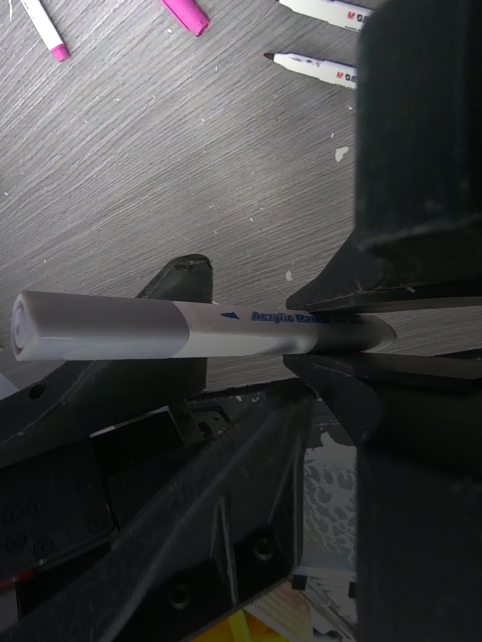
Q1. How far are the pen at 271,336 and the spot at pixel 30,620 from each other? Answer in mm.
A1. 99 mm

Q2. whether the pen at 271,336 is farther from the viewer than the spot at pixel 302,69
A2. nope

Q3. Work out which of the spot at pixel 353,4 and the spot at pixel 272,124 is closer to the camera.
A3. the spot at pixel 353,4

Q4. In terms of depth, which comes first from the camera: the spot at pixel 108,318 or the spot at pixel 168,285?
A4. the spot at pixel 108,318

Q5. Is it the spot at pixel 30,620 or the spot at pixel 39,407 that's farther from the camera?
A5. the spot at pixel 39,407

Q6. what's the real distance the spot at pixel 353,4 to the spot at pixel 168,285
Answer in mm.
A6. 196 mm

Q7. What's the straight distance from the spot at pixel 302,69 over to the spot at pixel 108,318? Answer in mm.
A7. 224 mm

